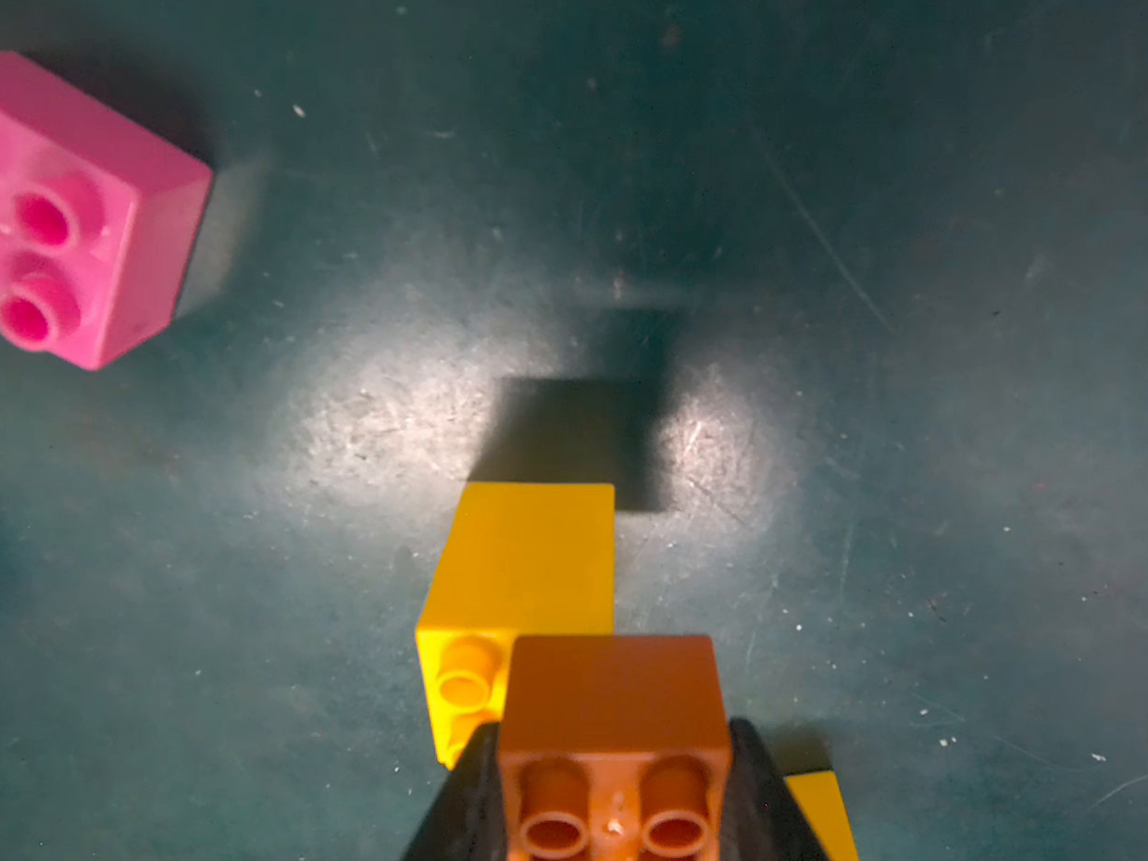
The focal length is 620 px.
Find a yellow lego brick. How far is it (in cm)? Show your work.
Pixel: (523, 576)
Opposite edges: (418, 624), (613, 627)
Apparent size = sqrt((613 - 418)^2 + (627 - 624)^2) = 195 px
Actual size ≈ 3.1 cm
Depth = focal length * actual size / apparent size = 620 * 3.1 / 195 = 9.9 cm
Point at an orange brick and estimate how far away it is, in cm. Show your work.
Pixel: (616, 734)
Opposite edges: (502, 779), (725, 779)
Apparent size = 725 - 502 = 223 px
Actual size ≈ 3.0 cm
Depth = focal length * actual size / apparent size = 620 * 3.0 / 223 = 8.3 cm
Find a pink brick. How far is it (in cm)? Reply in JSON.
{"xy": [42, 205], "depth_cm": 8.6}
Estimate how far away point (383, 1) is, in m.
0.090
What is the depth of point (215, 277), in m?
0.109
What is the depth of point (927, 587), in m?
0.140
